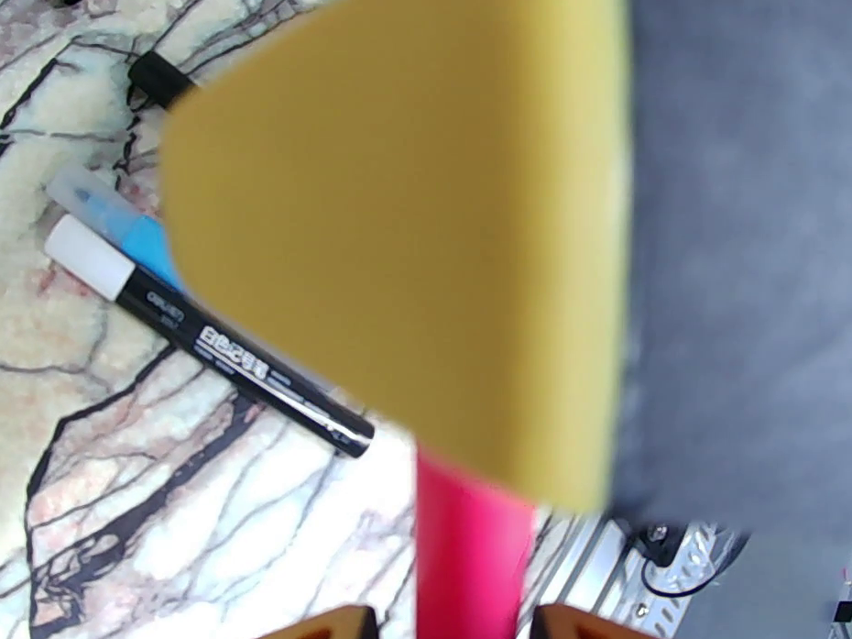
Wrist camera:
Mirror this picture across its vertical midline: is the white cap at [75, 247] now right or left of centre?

Right

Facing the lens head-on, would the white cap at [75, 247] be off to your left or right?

Right

